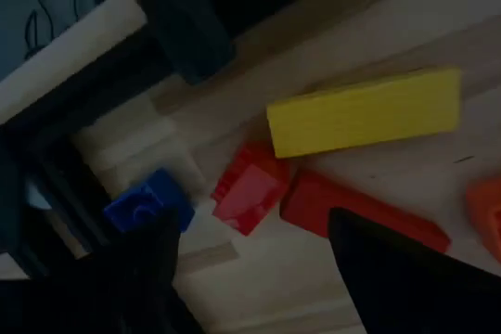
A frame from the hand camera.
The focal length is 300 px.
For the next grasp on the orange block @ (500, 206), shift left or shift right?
right
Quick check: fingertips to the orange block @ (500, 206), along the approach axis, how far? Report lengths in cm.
0.9
